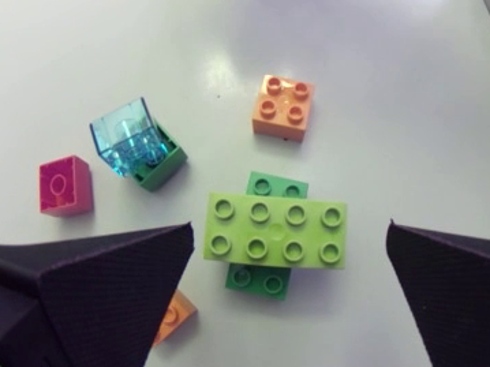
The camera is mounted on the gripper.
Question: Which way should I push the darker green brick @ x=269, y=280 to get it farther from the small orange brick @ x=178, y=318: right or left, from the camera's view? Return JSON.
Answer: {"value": "right"}

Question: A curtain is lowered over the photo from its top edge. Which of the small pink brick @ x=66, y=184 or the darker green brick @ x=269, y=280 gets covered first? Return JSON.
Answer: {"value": "the small pink brick"}

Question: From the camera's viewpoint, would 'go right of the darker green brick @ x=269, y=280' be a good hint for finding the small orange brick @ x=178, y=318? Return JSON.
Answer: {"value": "no"}

